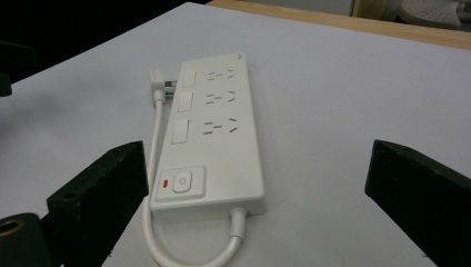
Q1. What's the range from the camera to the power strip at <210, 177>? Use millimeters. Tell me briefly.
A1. The power strip at <210, 177> sits 185 mm from the camera.

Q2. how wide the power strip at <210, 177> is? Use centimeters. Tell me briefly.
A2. The physical width of the power strip at <210, 177> comes out to 8.3 cm.

